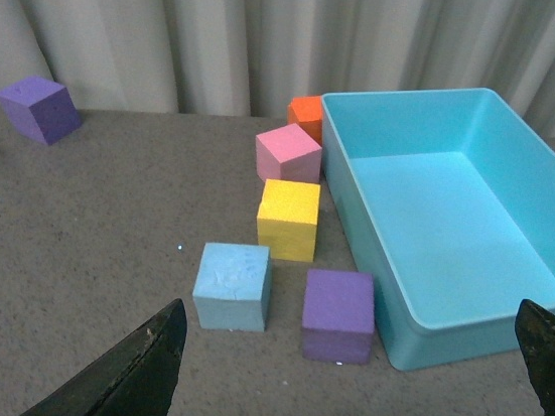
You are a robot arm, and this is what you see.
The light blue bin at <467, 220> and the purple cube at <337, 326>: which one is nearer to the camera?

purple cube

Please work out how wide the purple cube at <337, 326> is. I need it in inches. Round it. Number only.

2

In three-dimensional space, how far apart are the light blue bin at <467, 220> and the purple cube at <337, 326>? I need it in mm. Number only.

262

